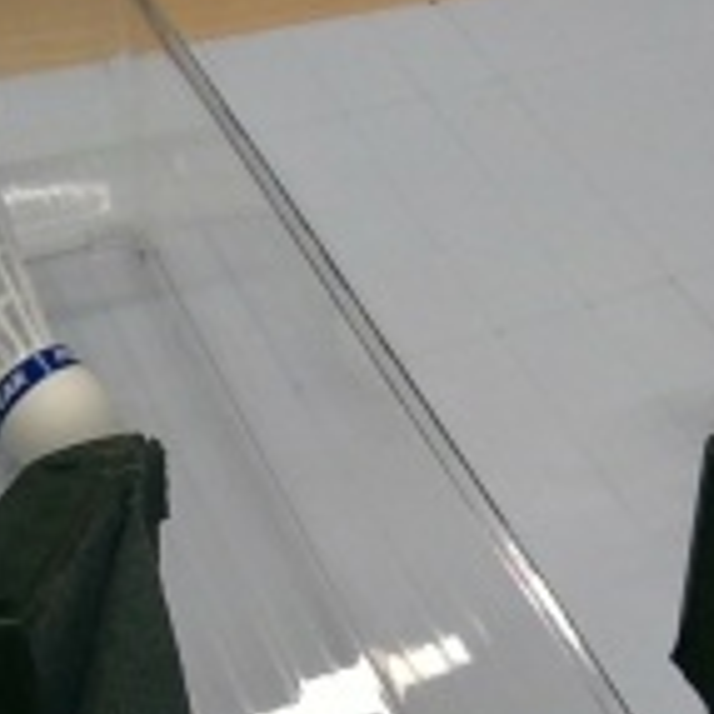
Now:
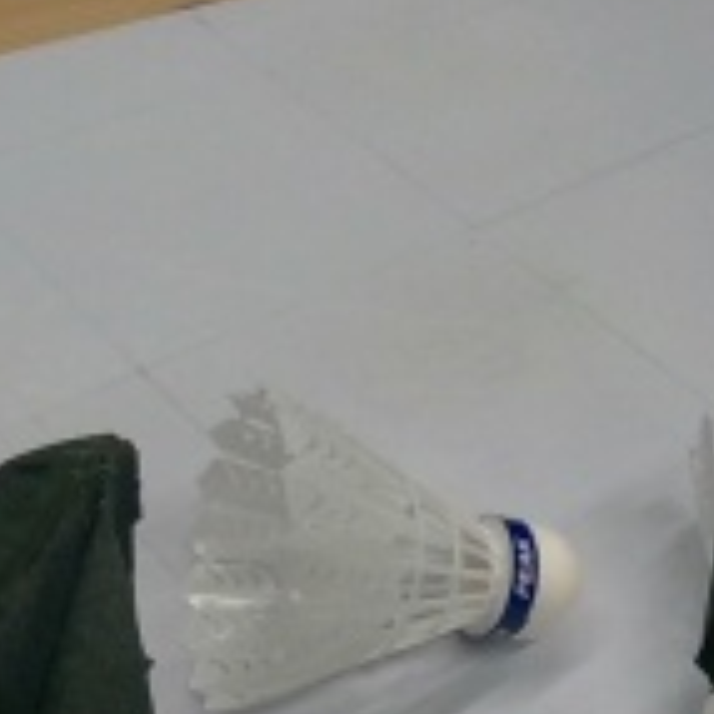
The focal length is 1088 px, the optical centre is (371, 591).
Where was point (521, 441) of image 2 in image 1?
out of view
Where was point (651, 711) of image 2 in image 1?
out of view
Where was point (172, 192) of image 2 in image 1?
[692, 125]
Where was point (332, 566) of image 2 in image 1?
out of view
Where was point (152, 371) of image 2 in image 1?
[681, 281]
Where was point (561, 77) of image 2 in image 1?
out of view
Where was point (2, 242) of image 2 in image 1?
[554, 151]
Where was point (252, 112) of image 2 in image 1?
out of view
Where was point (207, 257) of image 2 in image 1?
out of view
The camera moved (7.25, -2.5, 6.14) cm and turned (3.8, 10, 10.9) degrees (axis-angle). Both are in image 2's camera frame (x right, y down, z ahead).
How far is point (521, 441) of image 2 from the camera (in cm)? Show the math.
Match in image 1: out of view, so can't triangulate
Depth by eye ≈ 27.6 cm
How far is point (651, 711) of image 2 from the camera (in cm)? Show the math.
Match in image 1: out of view, so can't triangulate
Depth by eye ≈ 23.1 cm
